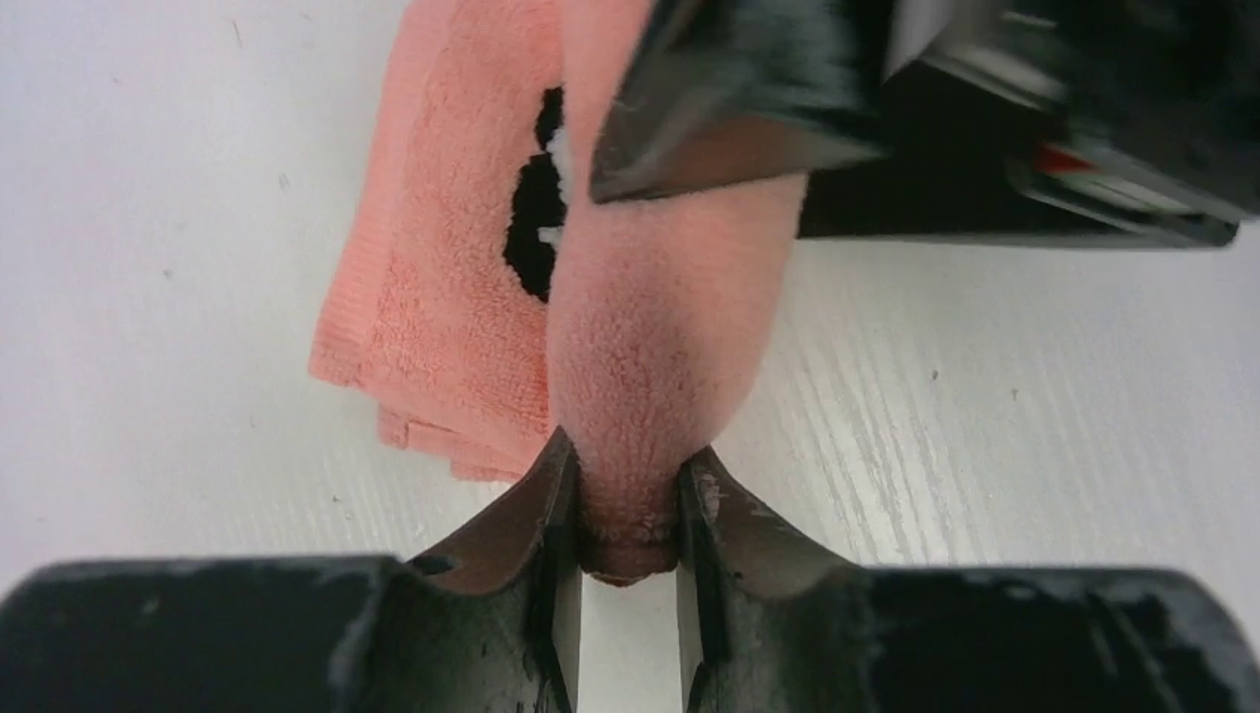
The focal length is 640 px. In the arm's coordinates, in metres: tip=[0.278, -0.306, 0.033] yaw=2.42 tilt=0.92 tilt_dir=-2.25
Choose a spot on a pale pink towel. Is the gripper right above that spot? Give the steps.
Pale pink towel: at (656, 314)
Where the gripper would land: (637, 431)
Gap right in the picture ~ 0.007 m
Gap up in the picture ~ 0.026 m
Picture right, in the arm's axes = (cos(yaw), sin(yaw)) = (cos(2.42), sin(2.42)) = (-0.751, 0.661)
Picture up, in the arm's axes = (-sin(yaw), cos(yaw)) = (-0.661, -0.751)
Move = gap right * picture right + gap up * picture up = 0.007 * (-0.751, 0.661) + 0.026 * (-0.661, -0.751) = (-0.022, -0.015) m
New position = tip + move = (0.278, -0.306) + (-0.022, -0.015) = (0.256, -0.321) m
Length of the move = sqrt((-0.022)**2 + (-0.015)**2) = 0.027 m
Lined up (within 0.02 m)? 0.027 >= 0.02, so no
